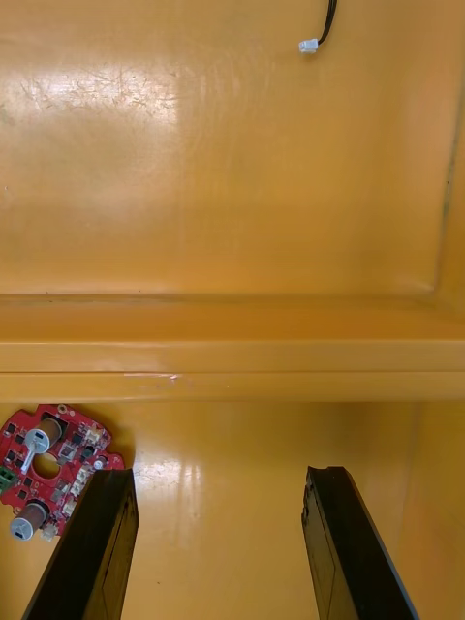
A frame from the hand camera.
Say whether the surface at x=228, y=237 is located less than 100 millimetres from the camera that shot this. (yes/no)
No
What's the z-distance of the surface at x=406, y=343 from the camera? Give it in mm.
Approx. 170 millimetres
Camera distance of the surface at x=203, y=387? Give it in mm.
Approx. 173 millimetres
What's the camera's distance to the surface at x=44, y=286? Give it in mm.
Approx. 223 millimetres
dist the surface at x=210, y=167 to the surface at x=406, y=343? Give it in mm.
Approx. 135 millimetres
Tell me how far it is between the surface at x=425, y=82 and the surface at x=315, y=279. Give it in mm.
Approx. 120 millimetres
